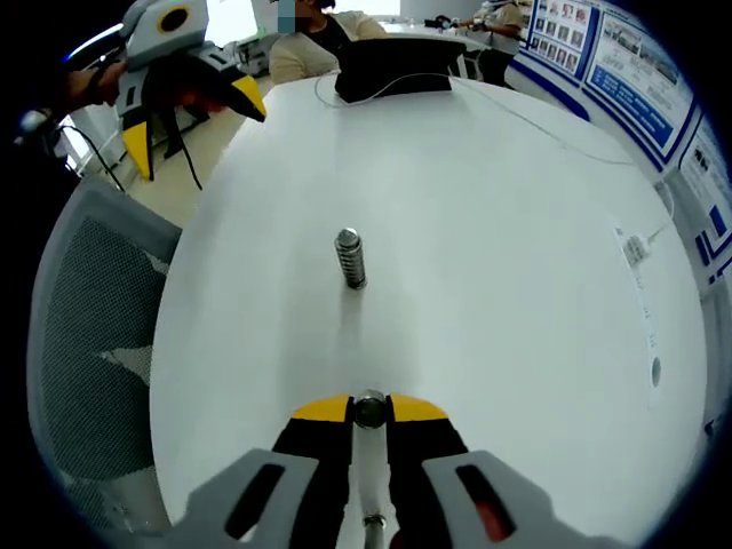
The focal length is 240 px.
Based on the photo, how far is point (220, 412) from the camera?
14.0 cm

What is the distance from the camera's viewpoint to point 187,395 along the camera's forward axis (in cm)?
14.3

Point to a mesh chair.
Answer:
(93,332)

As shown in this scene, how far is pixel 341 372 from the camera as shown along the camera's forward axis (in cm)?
15.5

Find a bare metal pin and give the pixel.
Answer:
(368,407)

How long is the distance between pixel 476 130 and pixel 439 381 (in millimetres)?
337

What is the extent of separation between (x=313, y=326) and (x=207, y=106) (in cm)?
22.5

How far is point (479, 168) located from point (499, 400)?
9.57 inches

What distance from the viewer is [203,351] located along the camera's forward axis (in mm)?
160

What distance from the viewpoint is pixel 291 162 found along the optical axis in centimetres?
25.1

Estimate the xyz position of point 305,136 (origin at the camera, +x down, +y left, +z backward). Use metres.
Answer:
(-0.200, 0.088, -0.277)

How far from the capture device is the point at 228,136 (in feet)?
5.698

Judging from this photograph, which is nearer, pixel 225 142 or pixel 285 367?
pixel 285 367

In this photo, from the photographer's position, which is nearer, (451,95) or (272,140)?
(272,140)

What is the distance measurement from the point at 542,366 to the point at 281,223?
26.0 cm

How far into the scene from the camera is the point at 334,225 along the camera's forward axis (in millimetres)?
206

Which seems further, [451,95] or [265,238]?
[451,95]

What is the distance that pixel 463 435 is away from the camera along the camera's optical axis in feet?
0.437

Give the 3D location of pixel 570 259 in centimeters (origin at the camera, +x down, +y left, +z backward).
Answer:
(-2.5, -20.8, -18.7)
